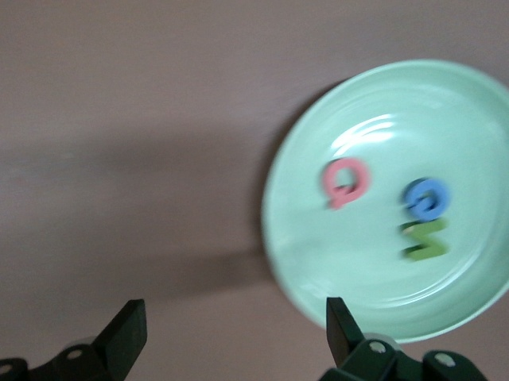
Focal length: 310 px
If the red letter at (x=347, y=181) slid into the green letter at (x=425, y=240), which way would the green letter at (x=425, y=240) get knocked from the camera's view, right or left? right
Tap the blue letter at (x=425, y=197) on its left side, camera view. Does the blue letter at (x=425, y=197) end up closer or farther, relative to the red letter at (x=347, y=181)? farther
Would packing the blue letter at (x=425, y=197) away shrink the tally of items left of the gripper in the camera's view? no
